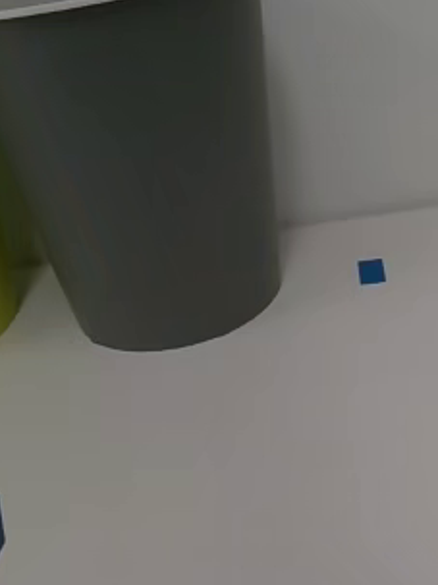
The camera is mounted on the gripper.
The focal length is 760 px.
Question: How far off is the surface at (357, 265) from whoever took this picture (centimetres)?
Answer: 57.5 cm

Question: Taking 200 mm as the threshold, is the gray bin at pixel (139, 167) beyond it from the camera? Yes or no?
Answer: yes

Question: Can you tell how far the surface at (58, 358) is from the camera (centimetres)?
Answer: 53.7 cm

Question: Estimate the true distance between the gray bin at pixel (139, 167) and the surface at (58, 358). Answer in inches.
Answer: 6.4 in

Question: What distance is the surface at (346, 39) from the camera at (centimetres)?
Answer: 58.5 cm

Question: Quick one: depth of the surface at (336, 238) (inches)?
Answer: 24.6 in

